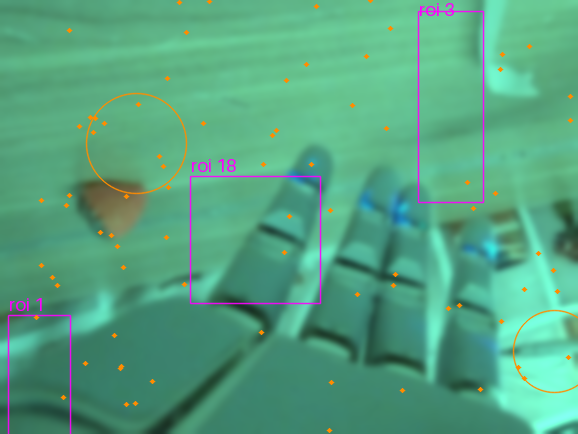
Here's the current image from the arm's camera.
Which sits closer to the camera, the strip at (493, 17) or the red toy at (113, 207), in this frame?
I'd say the strip.
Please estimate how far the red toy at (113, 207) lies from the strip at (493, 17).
Best guess: 317 mm.
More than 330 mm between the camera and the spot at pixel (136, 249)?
yes
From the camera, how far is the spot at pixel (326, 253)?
Close to 770 mm.
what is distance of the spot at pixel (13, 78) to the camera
Its depth is about 304 mm.
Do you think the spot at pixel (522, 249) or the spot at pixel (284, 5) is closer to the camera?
The spot at pixel (284, 5), by the look of it.
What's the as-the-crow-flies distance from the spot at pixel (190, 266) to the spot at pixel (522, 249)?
Best guess: 530 mm.
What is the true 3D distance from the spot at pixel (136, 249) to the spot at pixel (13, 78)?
About 326 mm apart.
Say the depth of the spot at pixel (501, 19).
Roughly 286 mm.
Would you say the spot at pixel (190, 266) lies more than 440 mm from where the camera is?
yes
